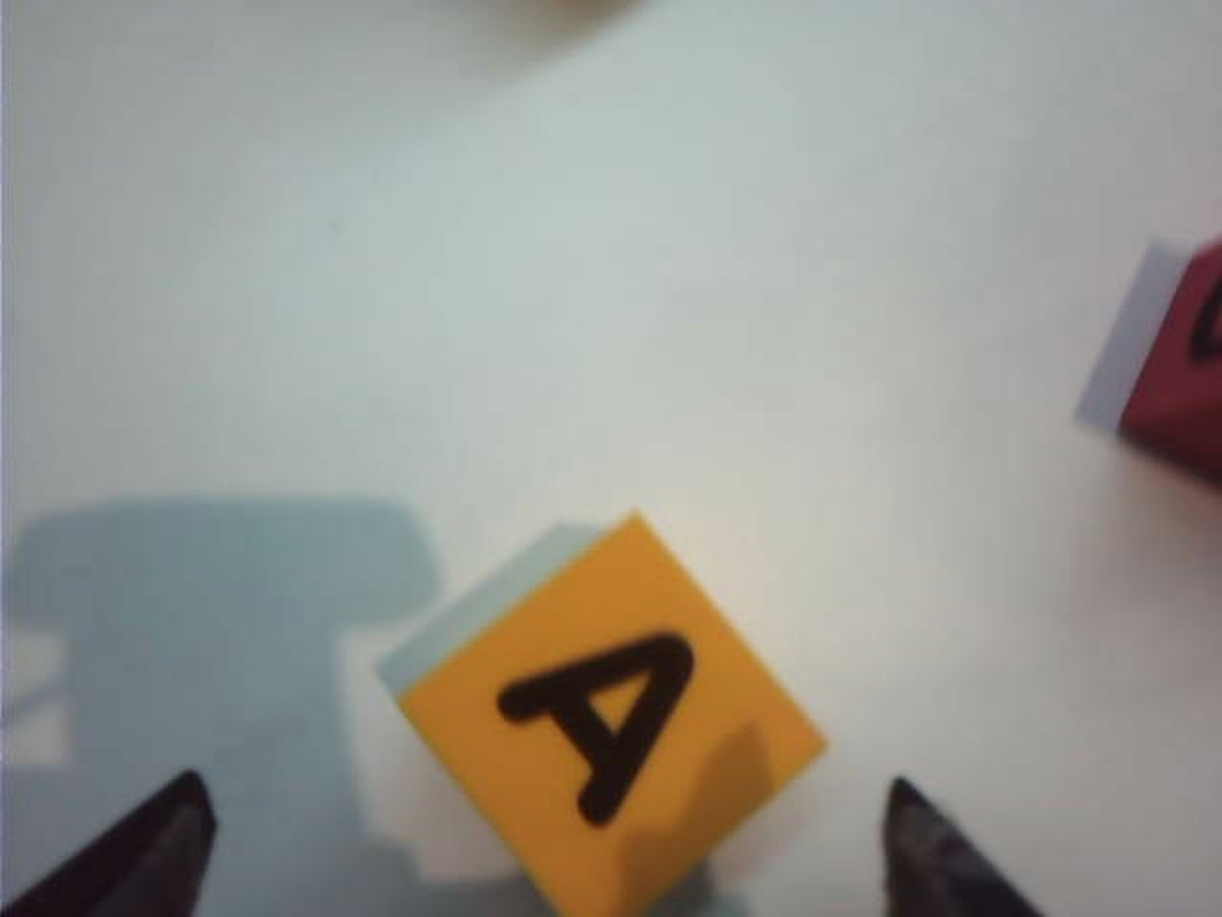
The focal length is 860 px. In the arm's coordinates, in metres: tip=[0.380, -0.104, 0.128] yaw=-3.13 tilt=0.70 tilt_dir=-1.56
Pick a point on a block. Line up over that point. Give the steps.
Block: at (608, 742)
Going straight down, the gripper lands at: (567, 755)
Error right in the image ~ 0.006 m
Error up in the image ~ 0.002 m
Image right, in the arm's axes = (cos(yaw), sin(yaw)) = (cos(-3.13), sin(-3.13)) = (-1.000, -0.012)
Image up, in the arm's axes = (-sin(yaw), cos(yaw)) = (0.012, -1.000)
Move = error right * image right + error up * image up = 0.006 * (-1.000, -0.012) + 0.002 * (0.012, -1.000) = (-0.006, -0.002) m
New position = tip + move = (0.380, -0.104) + (-0.006, -0.002) = (0.374, -0.106) m
Distance to move = sqrt((-0.006)**2 + (-0.002)**2) = 0.006 m
Already lined up (within 0.02 m)? 0.006 < 0.02, so yes
